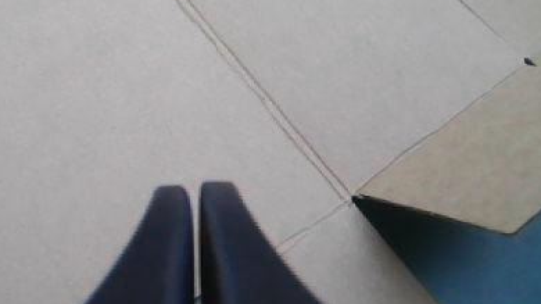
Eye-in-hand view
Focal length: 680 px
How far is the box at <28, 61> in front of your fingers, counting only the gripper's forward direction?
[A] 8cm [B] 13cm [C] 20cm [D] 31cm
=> C
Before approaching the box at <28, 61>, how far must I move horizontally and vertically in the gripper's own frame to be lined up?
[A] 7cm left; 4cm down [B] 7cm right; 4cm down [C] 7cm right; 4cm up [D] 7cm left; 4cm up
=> A
